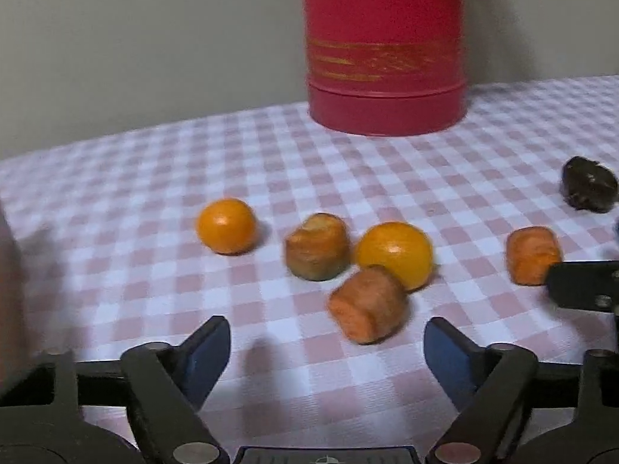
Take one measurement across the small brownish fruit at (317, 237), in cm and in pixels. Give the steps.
True size ≈ 3.4 cm
Endpoints: (317, 213), (317, 280)
Size in pixels = 280 - 213 = 67 px
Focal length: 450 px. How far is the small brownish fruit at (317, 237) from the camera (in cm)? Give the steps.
Distance = focal length × true size / size in pixels = 450 × 3.4 / 67 = 22.8 cm
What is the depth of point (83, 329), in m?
0.196
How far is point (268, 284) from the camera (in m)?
0.221
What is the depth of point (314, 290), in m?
0.216
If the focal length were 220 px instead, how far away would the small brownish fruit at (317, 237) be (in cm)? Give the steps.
Distance = focal length × true size / size in pixels = 220 × 3.4 / 67 = 11.2 cm
